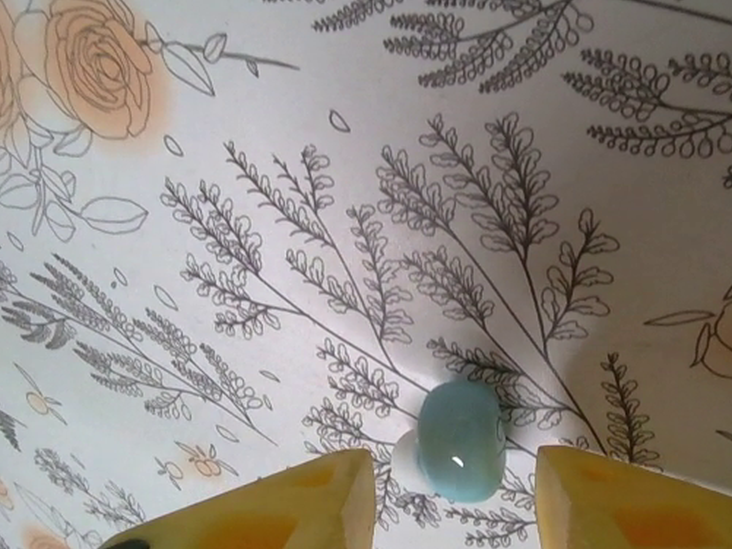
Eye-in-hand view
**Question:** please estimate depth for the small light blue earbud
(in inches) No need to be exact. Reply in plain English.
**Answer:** 4 inches, roughly.

